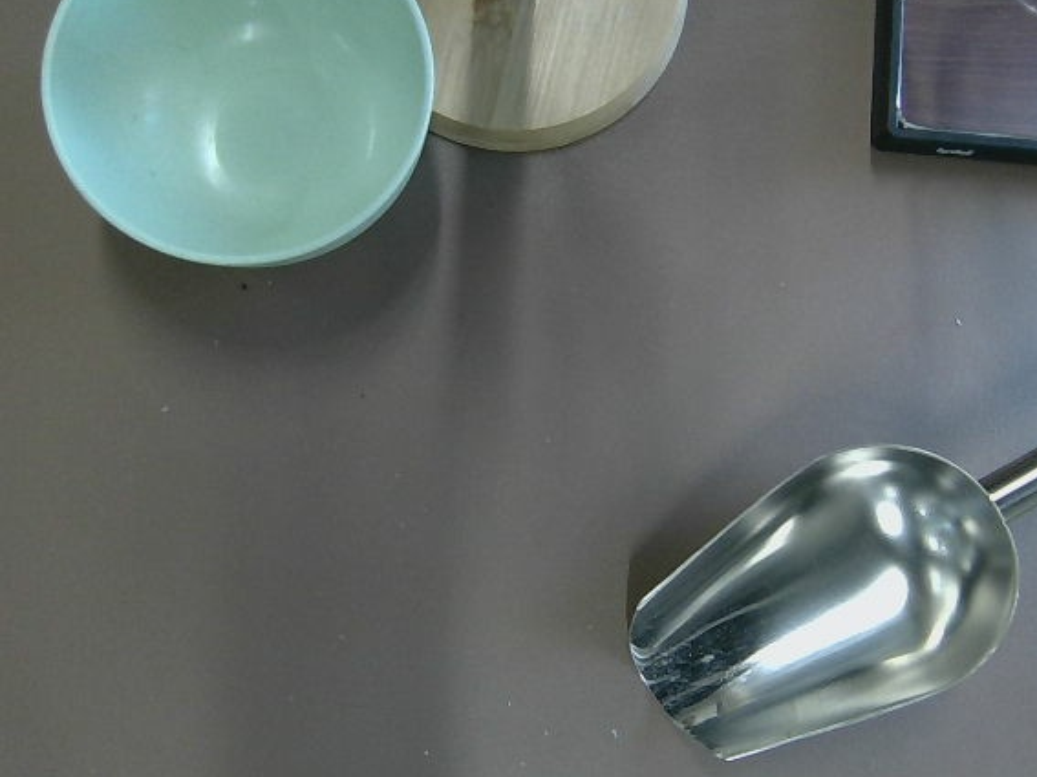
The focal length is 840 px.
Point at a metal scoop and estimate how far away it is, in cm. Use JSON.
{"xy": [860, 591], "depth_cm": 35.3}
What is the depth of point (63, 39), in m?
0.342
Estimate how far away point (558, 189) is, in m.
0.395
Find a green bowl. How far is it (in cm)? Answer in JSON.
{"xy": [238, 106], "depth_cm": 38.8}
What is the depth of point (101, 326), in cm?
37.7
